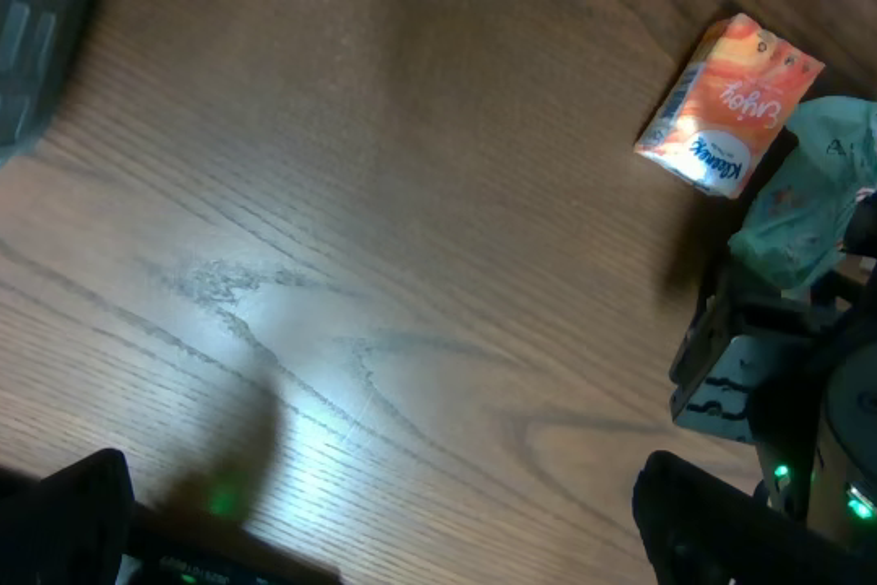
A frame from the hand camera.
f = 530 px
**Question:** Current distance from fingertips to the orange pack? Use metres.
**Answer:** 0.274

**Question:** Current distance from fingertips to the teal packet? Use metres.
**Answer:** 0.297

